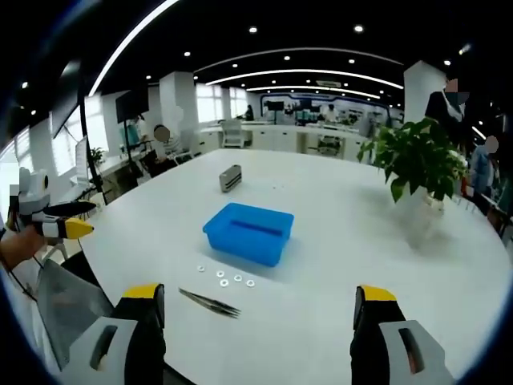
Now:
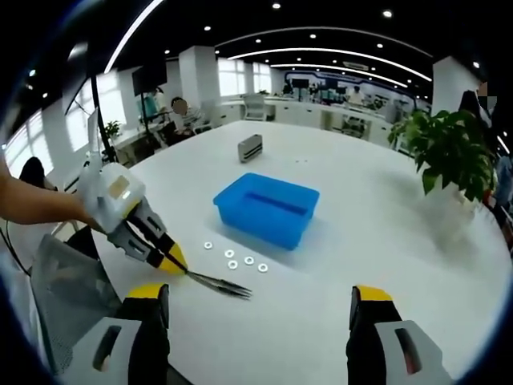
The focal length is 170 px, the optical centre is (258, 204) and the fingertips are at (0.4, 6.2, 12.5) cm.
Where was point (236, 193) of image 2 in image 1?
[221, 222]
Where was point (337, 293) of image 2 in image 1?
[318, 299]
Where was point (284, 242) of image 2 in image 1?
[267, 260]
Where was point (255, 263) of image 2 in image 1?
[243, 280]
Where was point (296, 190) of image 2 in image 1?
[273, 215]
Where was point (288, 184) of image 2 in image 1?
[266, 211]
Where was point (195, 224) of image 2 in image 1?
[187, 250]
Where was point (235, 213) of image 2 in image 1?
[222, 239]
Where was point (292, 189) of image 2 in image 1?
[269, 215]
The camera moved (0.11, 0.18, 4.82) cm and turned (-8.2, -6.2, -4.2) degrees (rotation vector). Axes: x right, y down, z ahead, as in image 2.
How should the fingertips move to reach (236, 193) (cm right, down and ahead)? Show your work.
Match in image 1: (221, 222)
Lens distortion: small
With the camera's turn undone = (221, 222) rotated by (8.2, 6.2, 4.2) degrees = (240, 195)
Shift in x = 240 - 236 = 4 px, too small to triangulate
Estimated depth ≈ 35.4 cm
Right of the camera ≈ -4.8 cm
Down from the camera ≈ -2.3 cm
Offset = (right, down, depth) - fingertips = (-4.8, -2.3, 35.4) - (0.4, 6.2, 12.5) = (-5.2, -8.5, 22.9) cm
Between the fingers? no
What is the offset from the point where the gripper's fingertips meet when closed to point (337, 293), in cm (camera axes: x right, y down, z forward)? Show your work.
Match in image 1: (318, 299)
Lens distortion: too large to triangulate
Estimated depth ≈ 20.4 cm
Right of the camera ≈ 11.4 cm
Down from the camera ≈ 12.9 cm
Offset = (right, down, depth) - fingertips = (11.4, 12.9, 20.4) - (0.4, 6.2, 12.5) = (11.0, 6.7, 7.9) cm
Between the fingers? no
